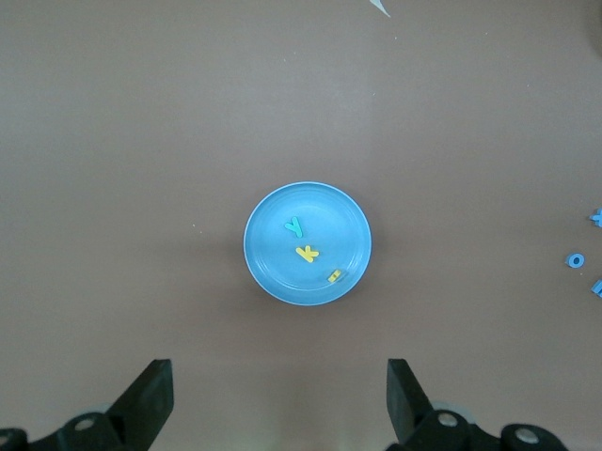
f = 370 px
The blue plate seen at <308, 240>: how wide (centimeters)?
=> 19.7
